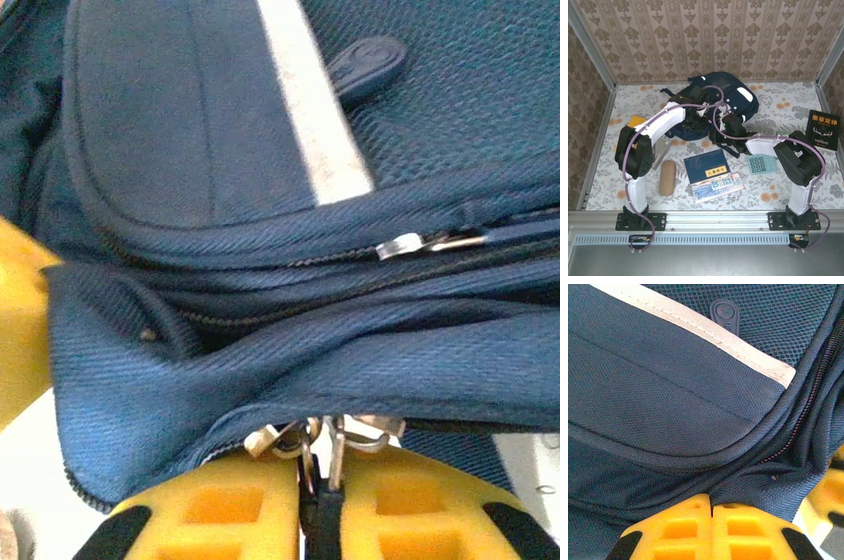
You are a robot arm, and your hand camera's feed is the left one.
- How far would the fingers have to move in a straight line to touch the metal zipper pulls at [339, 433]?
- about 23 mm
